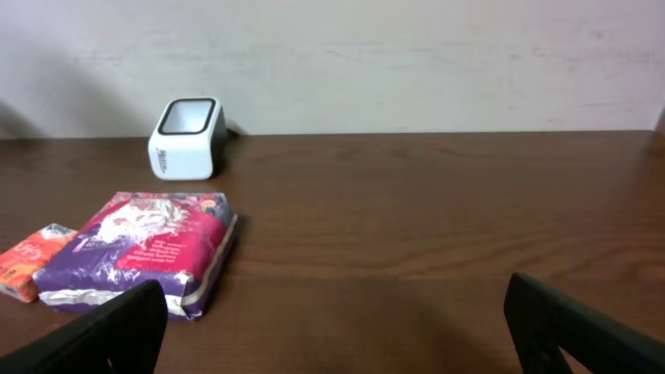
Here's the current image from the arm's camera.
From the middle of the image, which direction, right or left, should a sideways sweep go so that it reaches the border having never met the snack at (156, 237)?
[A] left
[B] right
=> B
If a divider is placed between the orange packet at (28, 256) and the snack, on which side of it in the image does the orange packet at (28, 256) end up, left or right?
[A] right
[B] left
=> B
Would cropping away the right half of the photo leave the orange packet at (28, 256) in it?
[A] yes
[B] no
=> A
